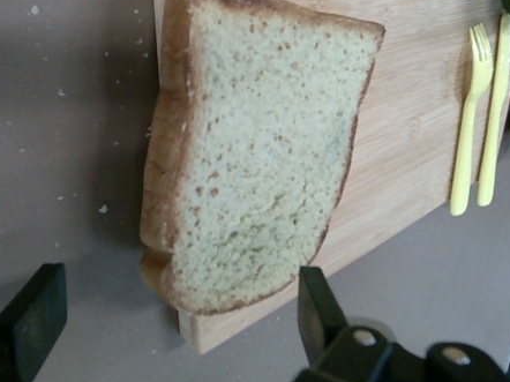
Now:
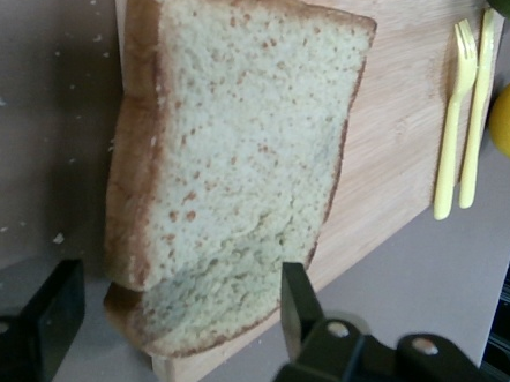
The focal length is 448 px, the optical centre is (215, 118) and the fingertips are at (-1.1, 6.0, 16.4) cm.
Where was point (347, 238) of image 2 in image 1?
[361, 226]
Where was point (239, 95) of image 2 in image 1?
[257, 90]
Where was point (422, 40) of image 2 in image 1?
[436, 44]
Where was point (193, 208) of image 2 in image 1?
[216, 185]
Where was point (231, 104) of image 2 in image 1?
[250, 98]
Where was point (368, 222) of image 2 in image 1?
[382, 212]
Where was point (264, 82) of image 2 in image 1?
[279, 80]
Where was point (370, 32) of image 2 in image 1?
[379, 37]
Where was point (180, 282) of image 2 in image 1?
[204, 249]
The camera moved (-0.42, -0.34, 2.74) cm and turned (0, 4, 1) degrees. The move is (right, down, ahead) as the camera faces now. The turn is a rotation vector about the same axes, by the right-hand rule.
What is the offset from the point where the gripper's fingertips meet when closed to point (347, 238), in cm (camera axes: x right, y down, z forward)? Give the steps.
In image 1: (361, 226)
Lens distortion: small
Without the rotation = (361, 226) rotated by (0, -4, -1) degrees = (329, 222)
Shift in x = 329 − 347 = -18 px
Pixels from centre = 329 − 215 = 114 px
Depth = (focal length × move right − pixels from centre × move ahead) ÷ shift = (448 × (-0.42) − 114 × 2.74) ÷ (-18) = (-188.16 − 312.36) ÷ (-18) = -500.52 ÷ (-18) = 27.8 cm
Right of the camera = (x − centre x) × depth ÷ focal length = (347 − 215) × 27.8 ÷ 448 = 8.2 cm
Down from the camera = (y − centre y) × depth ÷ focal length = (238 − 118) × 27.8 ÷ 448 = 7.4 cm
Offset = (right, down, depth) − fingertips = (8.2, 7.4, 27.8) − (-1.1, 6.0, 16.4) = (9.3, 1.4, 11.4) cm
Would the fingertips close on that exact spot? no
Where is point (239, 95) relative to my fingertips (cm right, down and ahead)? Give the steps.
In image 1: (257, 90)
Lens distortion: small
Without the rotation = (257, 90) rotated by (0, -4, -1) degrees = (225, 90)
Shift in x = 225 − 239 = -14 px
Pixels from centre = 225 − 215 = 10 px
Depth = (focal length × move right − pixels from centre × move ahead) ÷ shift = (448 × (-0.42) − 10 × 2.74) ÷ (-14) = (-188.16 − 27.4) ÷ (-14) = -215.56 ÷ (-14) = 15.4 cm
Right of the camera = (x − centre x) × depth ÷ focal length = (239 − 215) × 15.4 ÷ 448 = 0.8 cm
Down from the camera = (y − centre y) × depth ÷ focal length = (95 − 118) × 15.4 ÷ 448 = -0.8 cm
Offset = (right, down, depth) − fingertips = (0.8, -0.8, 15.4) − (-1.1, 6.0, 16.4) = (1.9, -6.8, -1.0) cm
Would the fingertips close on that exact spot? no
